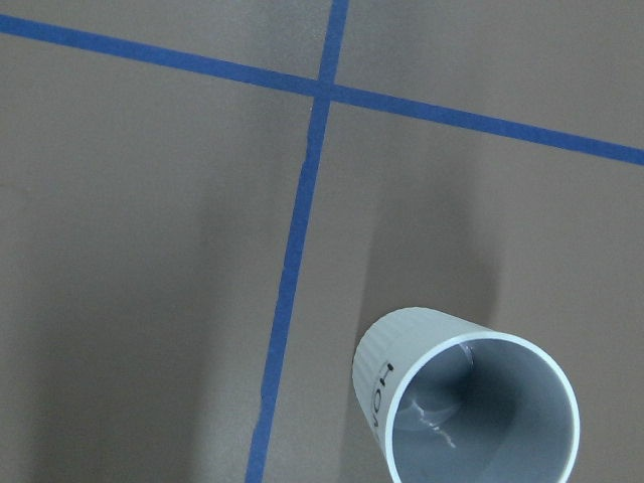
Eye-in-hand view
What depth does the camera see the spot at 251,312 at? Tell me briefly.
0.275 m from the camera.
Please report the distance between the lens and the spot at 69,286. Tell me briefly.
Depth: 0.264 m.
How much distance separates the camera from the spot at 67,178? Tell me briefly.
Approximately 0.263 m.
Between the spot at 251,312 and the spot at 232,91, how far is it? Tell me briefly.
~0.131 m
What's the distance from my viewpoint to the spot at 232,91? Tell me briefly.
Looks like 0.274 m.
distance camera the spot at 480,424
Tell me briefly.
Estimated at 0.266 m.
What distance is the spot at 311,348 from the camera at? Tell me briefly.
0.279 m from the camera.
